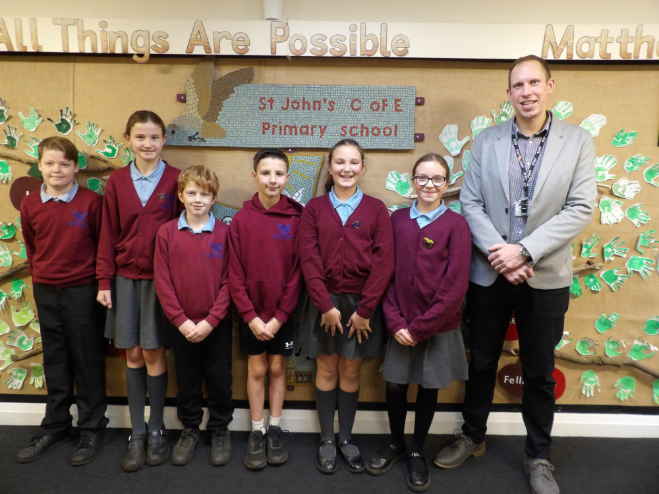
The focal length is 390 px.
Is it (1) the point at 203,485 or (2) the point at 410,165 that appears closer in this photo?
(1) the point at 203,485

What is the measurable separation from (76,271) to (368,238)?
4.83ft

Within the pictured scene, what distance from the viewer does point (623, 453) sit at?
82.3 inches

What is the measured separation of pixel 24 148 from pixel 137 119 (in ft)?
2.67

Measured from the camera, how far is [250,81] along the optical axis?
7.02 feet

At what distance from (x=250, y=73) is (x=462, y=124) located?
1190mm

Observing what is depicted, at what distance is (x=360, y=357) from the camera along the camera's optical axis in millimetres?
1921

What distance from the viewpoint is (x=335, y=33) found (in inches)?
81.4

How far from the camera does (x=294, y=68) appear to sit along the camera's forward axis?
84.0 inches

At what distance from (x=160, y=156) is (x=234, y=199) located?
476mm

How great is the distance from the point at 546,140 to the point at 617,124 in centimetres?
72

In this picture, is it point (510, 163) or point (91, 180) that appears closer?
point (510, 163)

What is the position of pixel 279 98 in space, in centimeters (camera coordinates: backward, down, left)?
(-214, -81, 27)

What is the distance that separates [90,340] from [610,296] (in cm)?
285

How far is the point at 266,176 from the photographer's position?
1885 millimetres

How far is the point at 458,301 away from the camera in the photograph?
1734 mm

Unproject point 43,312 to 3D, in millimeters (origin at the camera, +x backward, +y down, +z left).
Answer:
(-2035, 340, 1481)

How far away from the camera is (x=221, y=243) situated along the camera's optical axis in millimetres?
1926

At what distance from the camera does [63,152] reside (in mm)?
1968

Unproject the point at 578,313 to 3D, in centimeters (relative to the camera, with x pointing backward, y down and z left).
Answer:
(-224, 38, -142)

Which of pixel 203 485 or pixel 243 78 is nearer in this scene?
pixel 203 485
